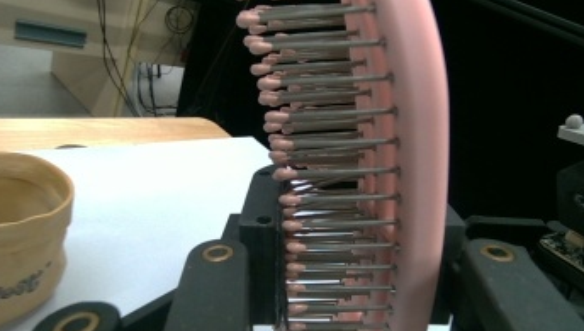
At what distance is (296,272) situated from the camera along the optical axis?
0.089 m

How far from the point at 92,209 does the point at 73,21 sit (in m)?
1.246

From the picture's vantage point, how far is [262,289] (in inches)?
3.24

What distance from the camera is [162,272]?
289 mm

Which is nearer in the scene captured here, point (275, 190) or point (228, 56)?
point (275, 190)

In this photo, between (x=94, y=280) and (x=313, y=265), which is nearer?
(x=313, y=265)

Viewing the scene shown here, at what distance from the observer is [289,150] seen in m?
0.088

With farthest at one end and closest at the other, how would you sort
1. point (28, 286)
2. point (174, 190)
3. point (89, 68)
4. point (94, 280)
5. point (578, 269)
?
point (89, 68)
point (174, 190)
point (94, 280)
point (28, 286)
point (578, 269)

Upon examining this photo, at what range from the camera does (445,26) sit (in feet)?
3.303

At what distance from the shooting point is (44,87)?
1.686 meters

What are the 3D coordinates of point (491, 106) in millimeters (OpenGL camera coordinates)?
(526, 156, -964)

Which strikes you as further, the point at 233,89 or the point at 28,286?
the point at 233,89

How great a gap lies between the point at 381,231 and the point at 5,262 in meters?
0.195

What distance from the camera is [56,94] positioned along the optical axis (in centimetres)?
166.7

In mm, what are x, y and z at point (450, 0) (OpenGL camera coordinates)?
(426, 442, -988)

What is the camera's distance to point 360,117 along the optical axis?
0.079 metres

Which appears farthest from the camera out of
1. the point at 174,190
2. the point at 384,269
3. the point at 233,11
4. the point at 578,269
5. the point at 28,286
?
the point at 233,11

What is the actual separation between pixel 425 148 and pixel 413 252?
0.021m

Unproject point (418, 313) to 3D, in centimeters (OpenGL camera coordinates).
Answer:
(2.7, -3.1, -7.7)

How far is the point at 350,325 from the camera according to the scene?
0.283 feet

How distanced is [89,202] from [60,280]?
0.343 feet

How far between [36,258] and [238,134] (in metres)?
1.306
